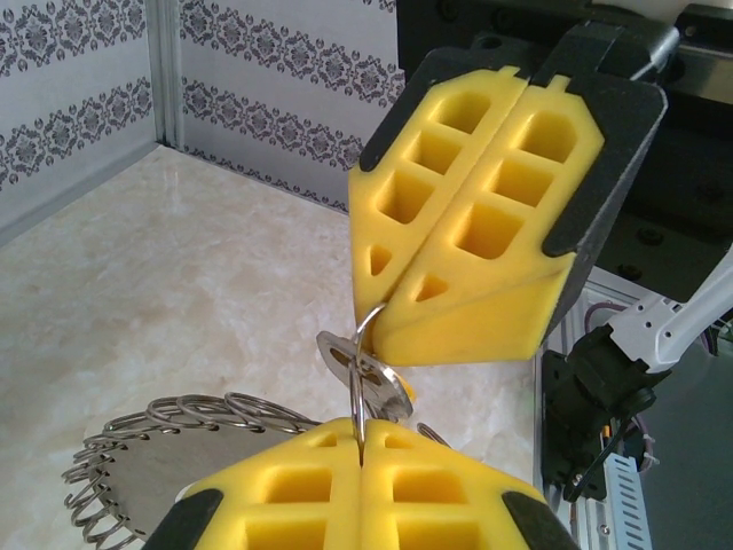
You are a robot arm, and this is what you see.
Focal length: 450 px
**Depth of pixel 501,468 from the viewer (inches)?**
19.5 in.

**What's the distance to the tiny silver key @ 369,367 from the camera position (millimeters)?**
94 mm.

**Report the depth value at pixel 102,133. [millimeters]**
722 mm.

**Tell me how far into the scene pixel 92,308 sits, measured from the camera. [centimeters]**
52.9 cm.

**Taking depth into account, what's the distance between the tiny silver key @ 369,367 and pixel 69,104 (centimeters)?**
73.9 cm.

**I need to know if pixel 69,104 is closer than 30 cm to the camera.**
No.

